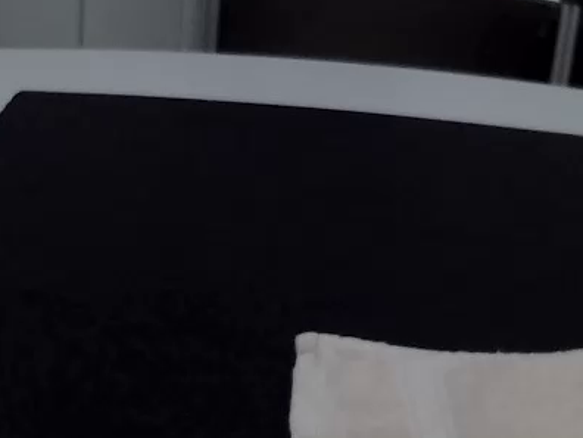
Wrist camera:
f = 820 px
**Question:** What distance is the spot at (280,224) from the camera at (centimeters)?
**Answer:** Around 56.9 centimeters.

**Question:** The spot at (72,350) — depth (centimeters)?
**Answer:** Roughly 41.8 centimeters from the viewpoint.

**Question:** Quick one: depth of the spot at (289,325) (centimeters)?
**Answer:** 46.2 centimeters.

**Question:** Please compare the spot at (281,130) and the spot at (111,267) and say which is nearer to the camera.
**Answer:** The spot at (111,267), it seems.

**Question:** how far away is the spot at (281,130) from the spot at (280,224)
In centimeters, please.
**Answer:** Roughly 17.4 centimeters.

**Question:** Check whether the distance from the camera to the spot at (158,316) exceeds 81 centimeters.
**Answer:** No.

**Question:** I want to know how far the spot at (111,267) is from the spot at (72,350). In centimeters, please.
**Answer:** Roughly 8.6 centimeters.

